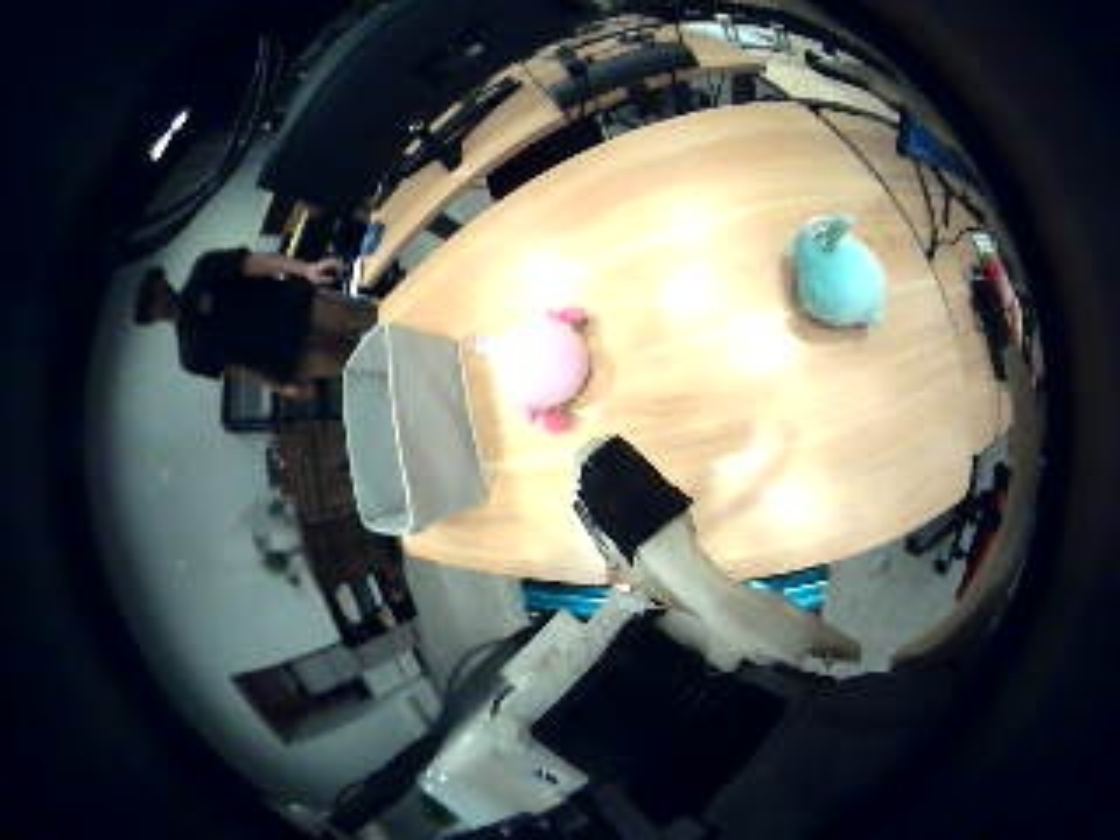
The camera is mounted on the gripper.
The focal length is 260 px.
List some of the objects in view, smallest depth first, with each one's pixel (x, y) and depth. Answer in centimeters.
1. pink plush toy: [540, 365], 30.7 cm
2. gray storage bin: [414, 460], 35.3 cm

